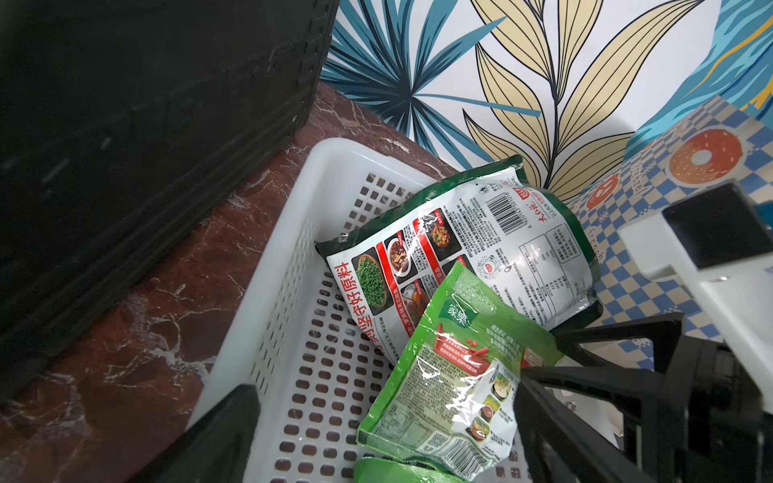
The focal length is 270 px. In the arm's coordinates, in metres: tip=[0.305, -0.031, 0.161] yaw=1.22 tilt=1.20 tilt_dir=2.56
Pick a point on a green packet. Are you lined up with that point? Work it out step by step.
Green packet: at (460, 376)
Going straight down, the gripper lands at: (287, 432)
Error right in the picture ≈ 0.104 m
Error up in the picture ≈ 0.031 m
Picture right, in the arm's axes = (cos(yaw), sin(yaw)) = (cos(1.22), sin(1.22)) = (0.344, 0.939)
Picture up, in the arm's axes = (-sin(yaw), cos(yaw)) = (-0.939, 0.344)
Move = error right × picture right + error up × picture up = 0.104 × (0.344, 0.939) + 0.031 × (-0.939, 0.344) = (0.007, 0.108) m
Target = tip + move = (0.305, -0.031) + (0.007, 0.108) = (0.312, 0.077) m
Length of the move = √(0.007² + 0.108²) = 0.108 m
Lined up (within 0.02 m)? 0.108 ≥ 0.02, so no
